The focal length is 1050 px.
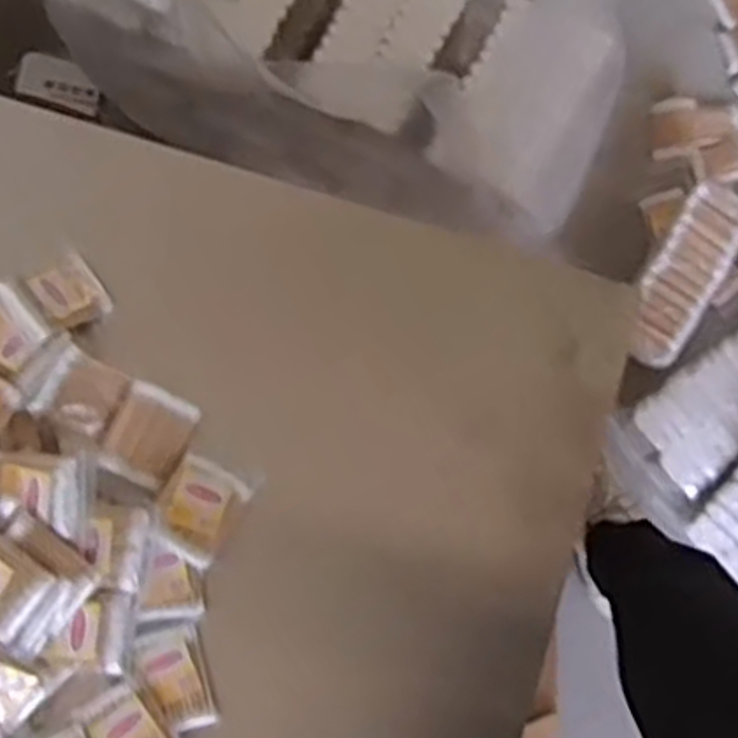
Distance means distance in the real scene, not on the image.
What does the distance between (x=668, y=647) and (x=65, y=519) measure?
0.639 meters

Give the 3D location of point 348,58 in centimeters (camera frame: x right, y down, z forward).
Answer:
(-2.0, -31.2, 106.1)

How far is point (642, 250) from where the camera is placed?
1.381 meters

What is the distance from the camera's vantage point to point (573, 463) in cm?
86.2

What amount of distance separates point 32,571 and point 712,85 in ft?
3.594

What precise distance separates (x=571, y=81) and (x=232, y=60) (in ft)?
1.092

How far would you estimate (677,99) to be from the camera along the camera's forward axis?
1.380m

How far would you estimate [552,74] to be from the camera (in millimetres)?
1010

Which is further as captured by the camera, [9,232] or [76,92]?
[76,92]

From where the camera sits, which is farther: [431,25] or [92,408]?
[431,25]

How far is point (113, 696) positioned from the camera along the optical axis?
76.4 centimetres

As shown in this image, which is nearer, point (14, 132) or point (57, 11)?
point (14, 132)

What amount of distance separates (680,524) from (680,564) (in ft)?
0.527

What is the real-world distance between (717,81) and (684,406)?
1.517 ft

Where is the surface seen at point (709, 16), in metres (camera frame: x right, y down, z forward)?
(0.456, -0.472, 1.413)

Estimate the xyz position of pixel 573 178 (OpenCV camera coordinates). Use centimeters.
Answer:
(20.8, -19.3, 106.9)

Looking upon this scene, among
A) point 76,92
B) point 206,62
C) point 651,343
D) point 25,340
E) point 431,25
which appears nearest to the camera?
point 25,340

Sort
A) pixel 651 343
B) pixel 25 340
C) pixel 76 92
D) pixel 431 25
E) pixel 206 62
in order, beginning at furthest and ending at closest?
pixel 76 92 → pixel 651 343 → pixel 431 25 → pixel 206 62 → pixel 25 340

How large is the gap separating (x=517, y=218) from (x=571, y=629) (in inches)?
20.23

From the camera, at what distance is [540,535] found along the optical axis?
87.6 centimetres

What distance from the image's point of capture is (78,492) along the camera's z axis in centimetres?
75.8

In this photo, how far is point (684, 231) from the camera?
1.239m

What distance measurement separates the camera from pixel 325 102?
3.435ft
